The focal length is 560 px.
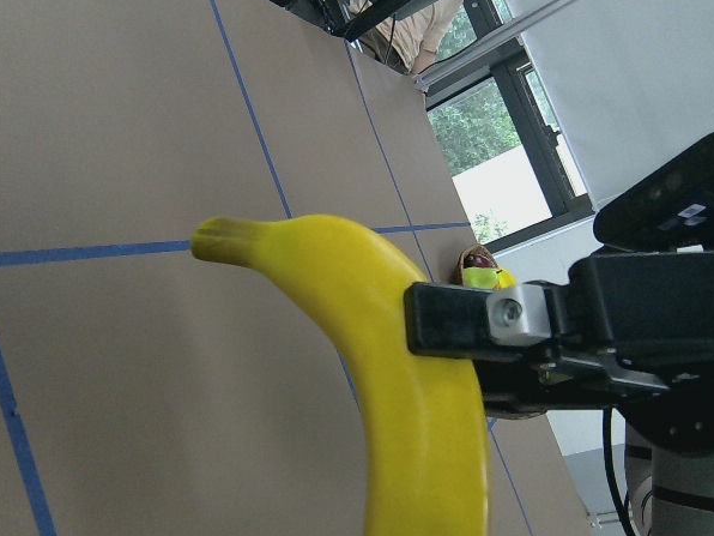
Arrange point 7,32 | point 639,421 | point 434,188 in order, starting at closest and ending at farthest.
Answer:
point 639,421 → point 7,32 → point 434,188

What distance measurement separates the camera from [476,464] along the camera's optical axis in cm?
16.3

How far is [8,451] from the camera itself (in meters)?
0.34

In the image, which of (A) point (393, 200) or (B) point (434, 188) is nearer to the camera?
(A) point (393, 200)

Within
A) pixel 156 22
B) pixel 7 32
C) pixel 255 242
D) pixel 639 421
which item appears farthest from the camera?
pixel 156 22

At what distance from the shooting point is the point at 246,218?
2.085 ft

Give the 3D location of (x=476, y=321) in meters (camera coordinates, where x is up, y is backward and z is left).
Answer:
(-0.017, -0.172, -0.037)

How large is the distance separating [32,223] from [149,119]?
189mm

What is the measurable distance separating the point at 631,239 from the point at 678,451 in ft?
0.35

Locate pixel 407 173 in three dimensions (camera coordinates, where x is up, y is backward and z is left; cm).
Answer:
(19.6, -115.1, -10.5)

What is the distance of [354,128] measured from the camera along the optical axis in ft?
3.26

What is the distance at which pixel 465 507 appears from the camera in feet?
0.52

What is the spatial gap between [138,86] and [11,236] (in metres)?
0.23

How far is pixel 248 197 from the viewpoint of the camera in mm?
652

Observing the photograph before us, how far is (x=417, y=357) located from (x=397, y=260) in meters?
0.03

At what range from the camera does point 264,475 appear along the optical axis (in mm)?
516

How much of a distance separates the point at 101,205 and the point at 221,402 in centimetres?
20.1

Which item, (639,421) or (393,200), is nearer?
(639,421)

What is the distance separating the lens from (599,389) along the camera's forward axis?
0.20 metres

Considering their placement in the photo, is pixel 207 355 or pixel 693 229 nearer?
pixel 693 229

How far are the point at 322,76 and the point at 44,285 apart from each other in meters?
0.68

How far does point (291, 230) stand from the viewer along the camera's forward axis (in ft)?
0.63

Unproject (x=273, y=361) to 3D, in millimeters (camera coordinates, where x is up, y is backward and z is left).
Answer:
(-99, -586, 88)
